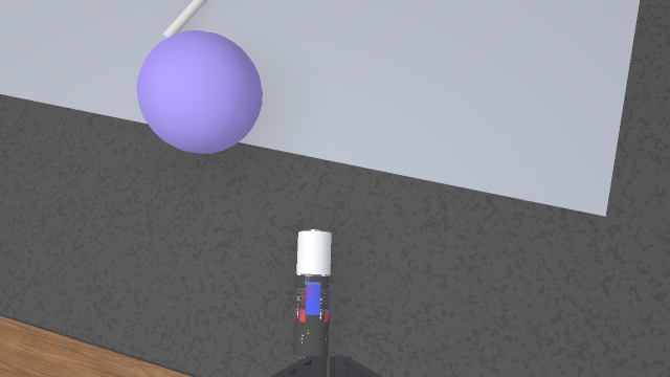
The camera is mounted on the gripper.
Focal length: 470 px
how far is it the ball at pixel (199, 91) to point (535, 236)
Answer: Approximately 19 cm
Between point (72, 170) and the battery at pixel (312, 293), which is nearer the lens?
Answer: The battery at pixel (312, 293)
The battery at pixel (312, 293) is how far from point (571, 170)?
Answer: Approximately 15 cm
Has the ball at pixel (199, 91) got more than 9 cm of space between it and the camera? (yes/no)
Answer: Yes
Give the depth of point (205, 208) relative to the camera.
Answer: Approximately 29 cm
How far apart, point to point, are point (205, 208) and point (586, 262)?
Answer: Approximately 21 cm
